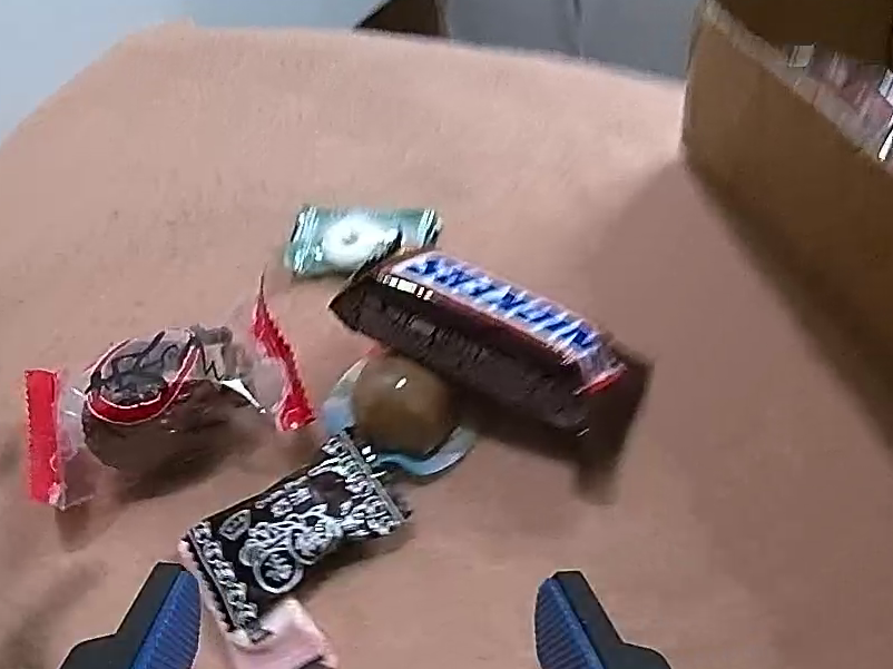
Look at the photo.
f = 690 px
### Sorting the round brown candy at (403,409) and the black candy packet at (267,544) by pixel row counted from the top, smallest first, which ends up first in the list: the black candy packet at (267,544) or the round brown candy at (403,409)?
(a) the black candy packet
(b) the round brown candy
b

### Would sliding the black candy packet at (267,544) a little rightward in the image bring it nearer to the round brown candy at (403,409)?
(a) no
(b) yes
b

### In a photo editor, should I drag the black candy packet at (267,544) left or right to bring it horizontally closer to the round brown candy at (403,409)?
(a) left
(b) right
b

